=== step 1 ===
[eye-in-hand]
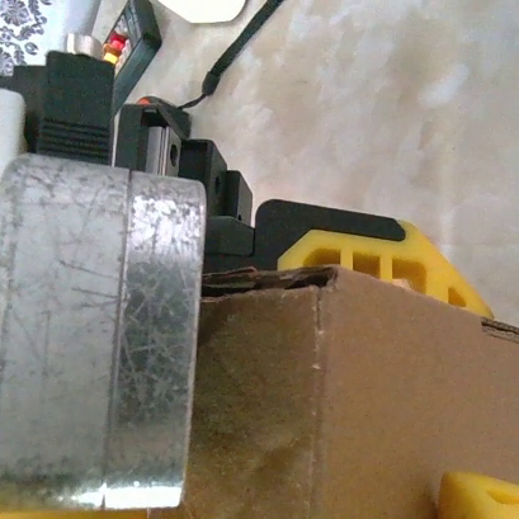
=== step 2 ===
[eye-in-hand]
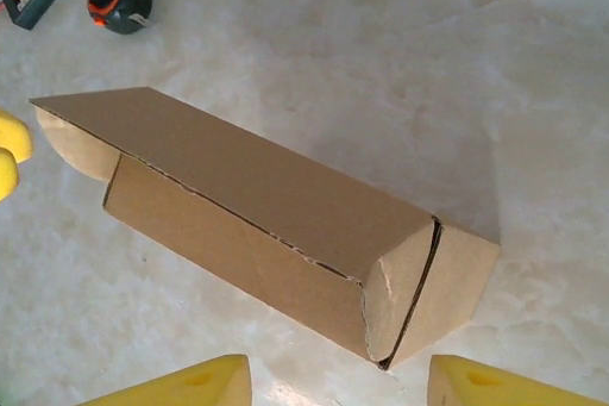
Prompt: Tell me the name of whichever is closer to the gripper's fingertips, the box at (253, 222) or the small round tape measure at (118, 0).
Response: The box

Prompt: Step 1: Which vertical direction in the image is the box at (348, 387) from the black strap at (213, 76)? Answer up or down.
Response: Down

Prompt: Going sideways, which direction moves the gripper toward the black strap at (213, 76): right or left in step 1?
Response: Left

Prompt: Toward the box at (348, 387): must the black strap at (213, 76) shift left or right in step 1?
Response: Right

